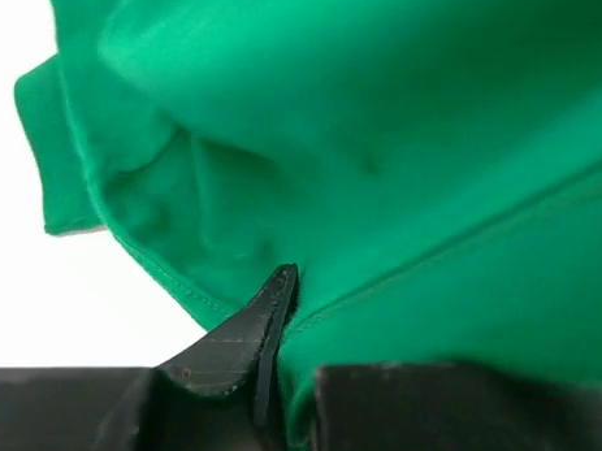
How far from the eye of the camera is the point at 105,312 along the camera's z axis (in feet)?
0.740

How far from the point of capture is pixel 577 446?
0.029 meters

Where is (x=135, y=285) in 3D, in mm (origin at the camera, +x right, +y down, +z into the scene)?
(-72, 26, 225)

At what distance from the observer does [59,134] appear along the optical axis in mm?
233

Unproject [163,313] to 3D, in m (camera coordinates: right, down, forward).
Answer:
(-0.060, 0.038, 0.223)

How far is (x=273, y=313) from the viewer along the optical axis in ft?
0.340

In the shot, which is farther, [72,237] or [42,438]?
[72,237]

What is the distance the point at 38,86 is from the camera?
0.764 feet

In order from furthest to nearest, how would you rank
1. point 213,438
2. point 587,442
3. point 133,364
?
point 133,364 > point 213,438 > point 587,442

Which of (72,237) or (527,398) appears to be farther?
(72,237)

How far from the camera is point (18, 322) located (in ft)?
0.749

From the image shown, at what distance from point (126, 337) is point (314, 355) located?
0.537ft

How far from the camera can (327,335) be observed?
91 mm

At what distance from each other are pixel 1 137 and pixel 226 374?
0.704ft

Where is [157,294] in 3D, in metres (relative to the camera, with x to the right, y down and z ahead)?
(-0.062, 0.030, 0.224)

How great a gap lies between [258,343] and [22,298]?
183 millimetres

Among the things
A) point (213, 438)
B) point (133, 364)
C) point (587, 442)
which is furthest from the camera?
point (133, 364)

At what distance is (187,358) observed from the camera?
8.3 cm

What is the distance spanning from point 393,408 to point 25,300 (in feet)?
0.776

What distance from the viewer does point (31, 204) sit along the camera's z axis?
0.761 ft

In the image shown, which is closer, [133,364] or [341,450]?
[341,450]

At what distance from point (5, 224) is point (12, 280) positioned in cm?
2.5
